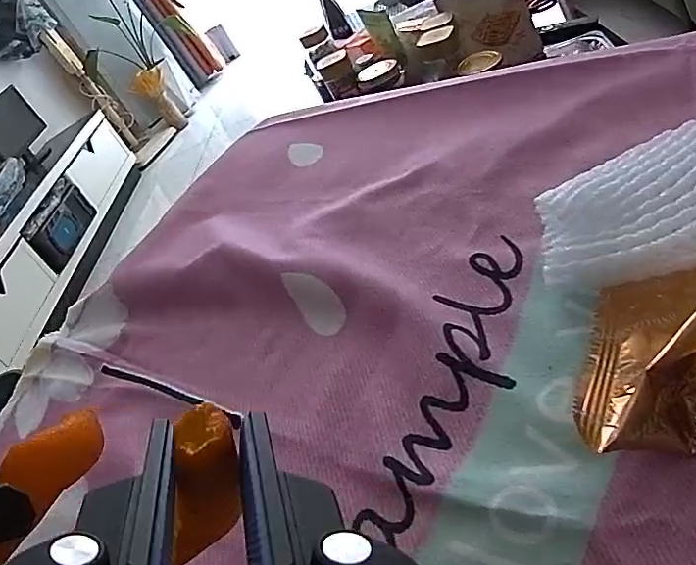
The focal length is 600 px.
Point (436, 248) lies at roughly 23 cm from the camera.
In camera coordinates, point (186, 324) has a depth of 27 cm.
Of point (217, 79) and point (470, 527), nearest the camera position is point (470, 527).
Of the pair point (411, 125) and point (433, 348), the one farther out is point (411, 125).
